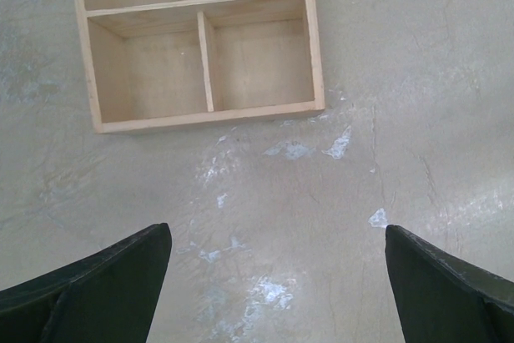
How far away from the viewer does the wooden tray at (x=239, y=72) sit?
29.3 cm.
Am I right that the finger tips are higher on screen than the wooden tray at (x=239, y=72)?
No.
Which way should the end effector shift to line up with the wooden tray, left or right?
Left.
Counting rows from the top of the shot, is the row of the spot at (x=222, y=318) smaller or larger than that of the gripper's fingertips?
Larger.
